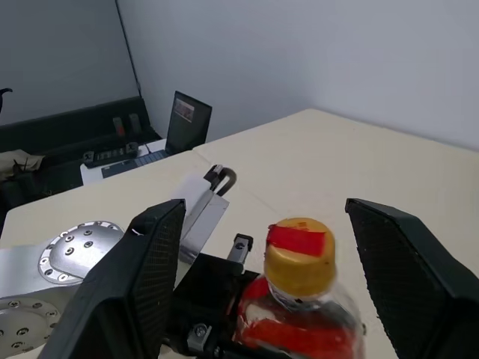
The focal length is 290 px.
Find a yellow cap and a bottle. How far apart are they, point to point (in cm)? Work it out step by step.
Yellow cap: pixel (301, 258), depth ≈ 10.8 cm
Bottle: pixel (299, 299), depth ≈ 11.9 cm
Difference across the image ≈ 2.0 cm
Depth difference = 11.9 - 10.8 = 1.1 cm
Distance = √(difference across the image² + depth difference²) = √(2.0² + 1.1²) = 2.3 cm
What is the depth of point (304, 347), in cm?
12.1
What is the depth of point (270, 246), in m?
0.115
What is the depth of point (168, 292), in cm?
8.2
